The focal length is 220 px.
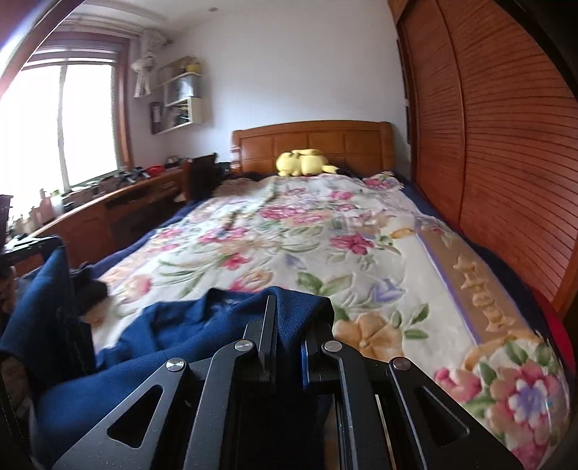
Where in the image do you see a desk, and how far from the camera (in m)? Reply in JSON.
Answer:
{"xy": [108, 205], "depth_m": 1.169}

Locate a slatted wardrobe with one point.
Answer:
(506, 144)

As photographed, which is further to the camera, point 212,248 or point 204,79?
point 204,79

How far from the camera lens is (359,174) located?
1.776 metres

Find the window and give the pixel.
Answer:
(65,119)

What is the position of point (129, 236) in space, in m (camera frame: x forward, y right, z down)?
(1.426, -1.241, -0.070)

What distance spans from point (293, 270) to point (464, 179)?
75.9cm

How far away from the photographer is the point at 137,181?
61.04 inches

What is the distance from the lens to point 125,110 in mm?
1402

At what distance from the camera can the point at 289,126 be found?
70.75 inches

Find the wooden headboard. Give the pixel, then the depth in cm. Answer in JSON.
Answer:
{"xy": [310, 141], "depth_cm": 179.2}

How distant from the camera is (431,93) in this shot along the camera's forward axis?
772mm

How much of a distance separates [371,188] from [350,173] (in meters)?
0.416

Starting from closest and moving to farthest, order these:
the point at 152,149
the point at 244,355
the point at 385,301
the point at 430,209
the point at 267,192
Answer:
1. the point at 244,355
2. the point at 385,301
3. the point at 430,209
4. the point at 267,192
5. the point at 152,149

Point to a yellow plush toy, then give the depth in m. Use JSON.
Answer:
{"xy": [303, 162], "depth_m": 1.635}

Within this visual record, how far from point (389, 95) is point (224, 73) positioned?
160.4 centimetres

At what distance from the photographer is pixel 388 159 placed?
67.20 inches

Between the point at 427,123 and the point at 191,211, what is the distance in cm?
151.0

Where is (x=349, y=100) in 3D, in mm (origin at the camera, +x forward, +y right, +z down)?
(1628, 543, -1288)

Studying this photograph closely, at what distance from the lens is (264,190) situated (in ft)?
5.226

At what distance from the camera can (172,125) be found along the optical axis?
5.962ft

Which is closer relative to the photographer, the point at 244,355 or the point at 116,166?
the point at 244,355
